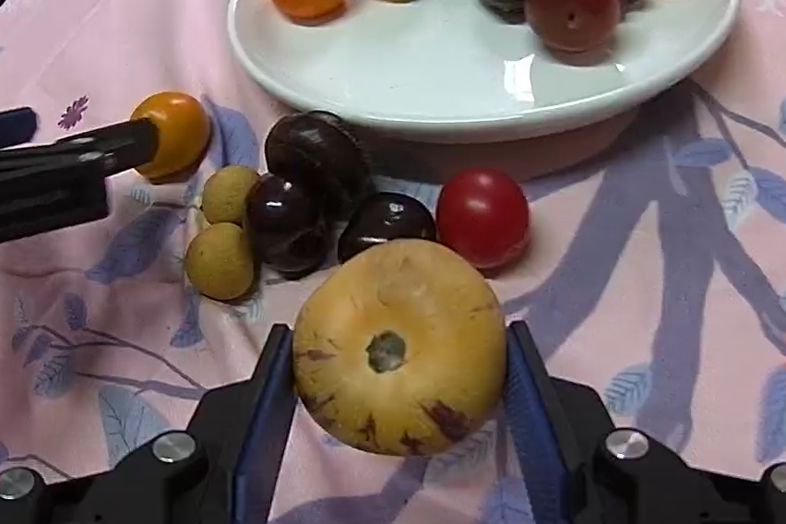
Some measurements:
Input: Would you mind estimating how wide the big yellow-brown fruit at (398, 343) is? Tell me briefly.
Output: Something like 43mm.
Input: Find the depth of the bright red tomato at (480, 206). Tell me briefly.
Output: The depth is 174mm.
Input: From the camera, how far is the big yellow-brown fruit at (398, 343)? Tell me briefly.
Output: 108mm or so.
